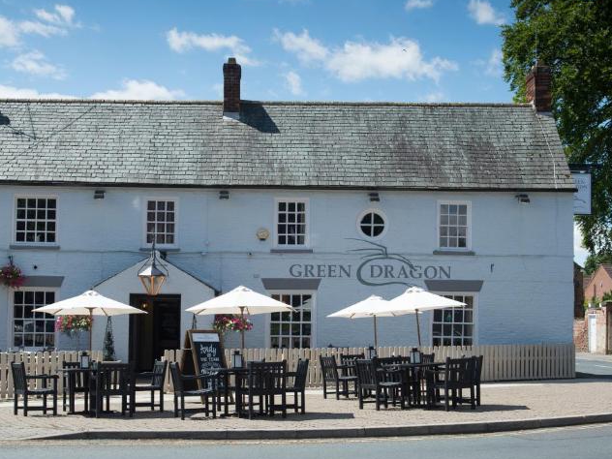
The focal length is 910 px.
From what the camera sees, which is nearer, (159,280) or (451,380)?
(451,380)

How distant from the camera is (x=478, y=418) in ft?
49.0

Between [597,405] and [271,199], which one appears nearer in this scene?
[597,405]

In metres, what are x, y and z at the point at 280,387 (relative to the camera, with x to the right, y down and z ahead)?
(-0.44, 2.74, 15.71)

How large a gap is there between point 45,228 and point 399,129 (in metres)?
11.3

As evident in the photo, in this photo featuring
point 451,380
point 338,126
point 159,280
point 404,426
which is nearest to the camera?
point 404,426

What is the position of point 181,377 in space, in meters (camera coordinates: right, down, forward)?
(-2.09, 2.49, 15.24)

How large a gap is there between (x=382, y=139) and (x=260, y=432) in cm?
1626

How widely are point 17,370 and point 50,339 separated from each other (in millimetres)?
10237

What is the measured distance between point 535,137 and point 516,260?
4264 mm

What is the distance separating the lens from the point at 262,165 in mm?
27077

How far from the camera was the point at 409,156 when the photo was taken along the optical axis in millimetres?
27828

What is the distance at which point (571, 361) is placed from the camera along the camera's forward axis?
25635mm

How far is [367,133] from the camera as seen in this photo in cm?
2867

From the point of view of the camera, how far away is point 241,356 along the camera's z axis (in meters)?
16.4

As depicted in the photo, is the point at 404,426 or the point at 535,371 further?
the point at 535,371

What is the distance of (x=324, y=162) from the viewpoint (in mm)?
27371

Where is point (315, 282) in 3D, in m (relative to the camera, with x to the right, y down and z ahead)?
(0.26, 1.52, 26.34)

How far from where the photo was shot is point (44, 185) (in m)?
25.9

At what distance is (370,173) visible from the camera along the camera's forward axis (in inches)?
1065

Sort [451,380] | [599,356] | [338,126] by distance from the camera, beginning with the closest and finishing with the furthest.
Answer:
[451,380]
[338,126]
[599,356]

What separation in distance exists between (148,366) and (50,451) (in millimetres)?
14042

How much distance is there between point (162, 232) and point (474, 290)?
30.2 ft
